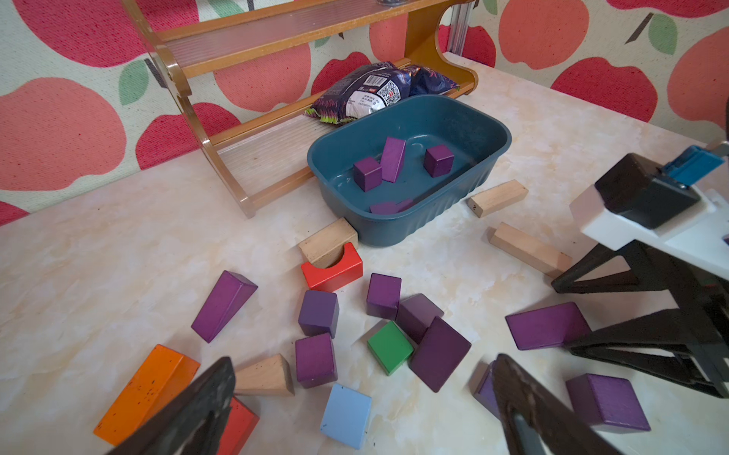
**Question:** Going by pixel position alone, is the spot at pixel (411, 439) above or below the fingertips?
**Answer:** Below

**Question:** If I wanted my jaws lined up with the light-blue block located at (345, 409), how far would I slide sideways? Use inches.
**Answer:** Left by 0.4 inches

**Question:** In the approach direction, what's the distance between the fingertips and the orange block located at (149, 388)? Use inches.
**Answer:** 2.3 inches

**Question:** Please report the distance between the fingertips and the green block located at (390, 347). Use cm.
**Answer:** 13.6 centimeters

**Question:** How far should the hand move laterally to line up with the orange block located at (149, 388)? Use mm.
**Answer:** Left by 160 millimeters

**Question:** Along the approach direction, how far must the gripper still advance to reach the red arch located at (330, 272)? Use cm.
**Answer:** 14.2 centimeters

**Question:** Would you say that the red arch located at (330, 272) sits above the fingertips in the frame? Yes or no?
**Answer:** Yes

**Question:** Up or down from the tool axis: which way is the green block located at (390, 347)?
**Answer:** Down

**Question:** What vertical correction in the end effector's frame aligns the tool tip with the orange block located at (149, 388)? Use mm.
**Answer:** Down by 106 millimeters

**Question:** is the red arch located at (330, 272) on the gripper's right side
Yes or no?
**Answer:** No

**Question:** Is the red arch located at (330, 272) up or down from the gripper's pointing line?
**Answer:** Down

